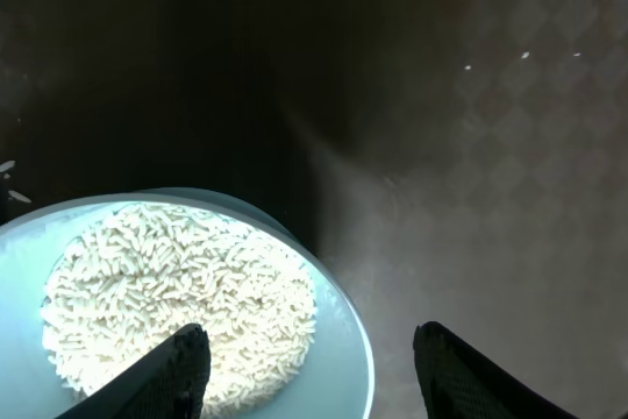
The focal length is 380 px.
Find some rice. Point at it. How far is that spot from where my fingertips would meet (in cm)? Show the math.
Where the fingertips would meet: at (305, 343), depth ≈ 9.5 cm
Rice: at (172, 267), depth ≈ 13.3 cm
Ahead = object depth - fingertip depth = 13.3 - 9.5 = 3.8 cm
Right of the fingertips ≈ -4.7 cm
Down from the fingertips ≈ -1.4 cm
Total distance = √(ahead² + right² + down²) = √(3.8² + (-4.7)² + (-1.4)²) = 6.2 cm
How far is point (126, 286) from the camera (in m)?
0.132
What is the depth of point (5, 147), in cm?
11.8
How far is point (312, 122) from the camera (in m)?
0.127
